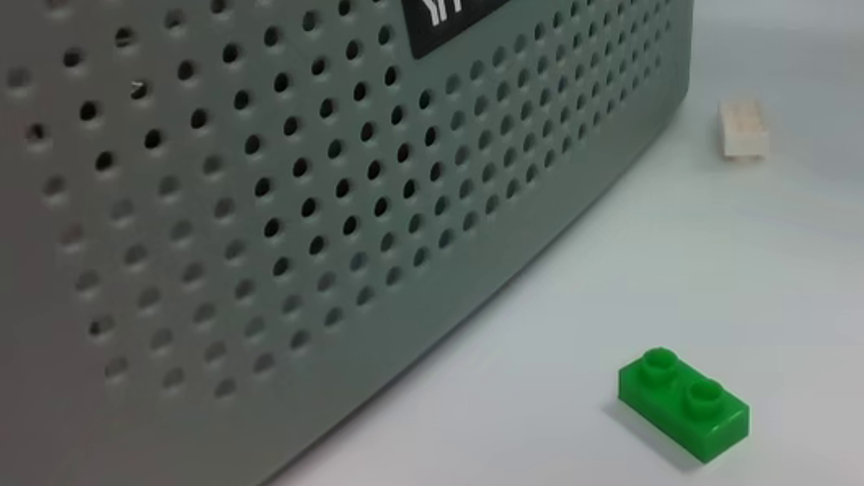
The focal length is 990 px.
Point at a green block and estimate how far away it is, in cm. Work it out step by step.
Position in the image: (682, 403)
Edge pixels: (633, 364), (736, 442)
Apparent size = √((736 − 633)² + (442 − 364)²) = 129 px
Physical size ≈ 3.2 cm
Depth = focal length × physical size ÷ apparent size = 990 × 3.2 ÷ 129 = 24.6 cm
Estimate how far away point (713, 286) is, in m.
0.31
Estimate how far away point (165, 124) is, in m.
0.19
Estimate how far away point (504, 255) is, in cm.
29.6
